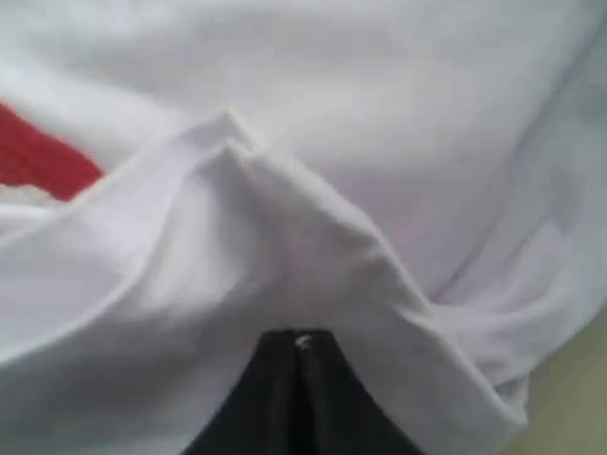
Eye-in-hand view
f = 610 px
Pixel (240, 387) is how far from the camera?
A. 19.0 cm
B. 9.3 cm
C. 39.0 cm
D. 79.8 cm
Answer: B.
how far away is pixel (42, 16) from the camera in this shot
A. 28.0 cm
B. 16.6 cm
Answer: B.
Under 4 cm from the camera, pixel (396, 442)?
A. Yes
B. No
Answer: B.
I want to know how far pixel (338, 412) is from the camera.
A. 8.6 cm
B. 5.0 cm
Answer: A.
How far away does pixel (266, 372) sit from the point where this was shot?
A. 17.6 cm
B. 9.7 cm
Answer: B.
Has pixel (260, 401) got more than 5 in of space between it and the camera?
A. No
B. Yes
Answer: A.
